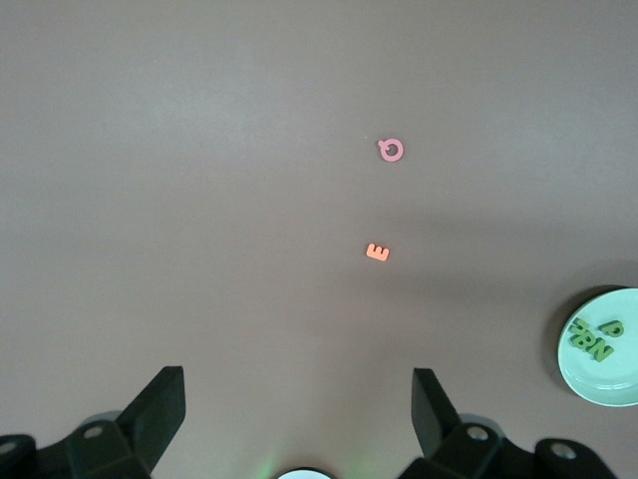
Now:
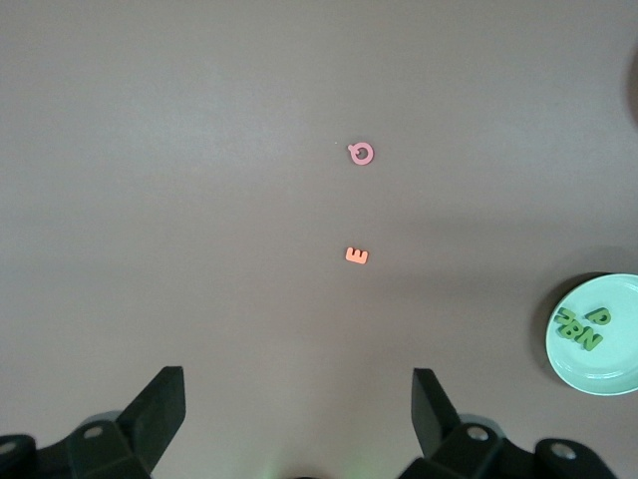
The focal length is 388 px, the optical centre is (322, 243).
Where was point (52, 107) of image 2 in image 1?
[76, 78]
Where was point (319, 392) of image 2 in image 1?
[328, 386]
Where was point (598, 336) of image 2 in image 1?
[609, 348]
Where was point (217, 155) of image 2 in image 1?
[244, 140]
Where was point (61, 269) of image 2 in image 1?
[74, 246]
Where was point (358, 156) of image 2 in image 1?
[388, 152]
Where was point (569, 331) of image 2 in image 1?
[581, 341]
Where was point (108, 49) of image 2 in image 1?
[139, 23]
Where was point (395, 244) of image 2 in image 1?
[416, 244]
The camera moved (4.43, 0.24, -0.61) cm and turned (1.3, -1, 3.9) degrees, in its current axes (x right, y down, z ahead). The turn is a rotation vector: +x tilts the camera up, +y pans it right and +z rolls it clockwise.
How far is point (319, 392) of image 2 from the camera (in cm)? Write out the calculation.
Match in image 1: (328, 386)
Lens distortion: small
Corrected for the turn = (328, 386) rotated by (-1.3, 1, -3.9) degrees = (345, 395)
Disparity in x = 345 - 319 = 26 px
Pixels from centre = 345 - 322 = 23 px
Depth = (focal length * move right - pixels from centre * move ahead) / disparity = (388 * 4.43 - 23 * (-0.61)) / 26 = (1718.84 - (-14.03)) / 26 = 1732.87 / 26 = 66.6 cm
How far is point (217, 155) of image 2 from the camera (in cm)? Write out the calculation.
Match in image 1: (244, 140)
Lens distortion: small
Corrected for the turn = (244, 140) rotated by (-1.3, 1, -3.9) degrees = (245, 155)
Disparity in x = 245 - 217 = 28 px
Pixels from centre = 245 - 322 = -77 px
Depth = (focal length * move right - pixels from centre * move ahead) / disparity = (388 * 4.43 - (-77) * (-0.61)) / 28 = (1718.84 - 46.97) / 28 = 1671.87 / 28 = 59.7 cm
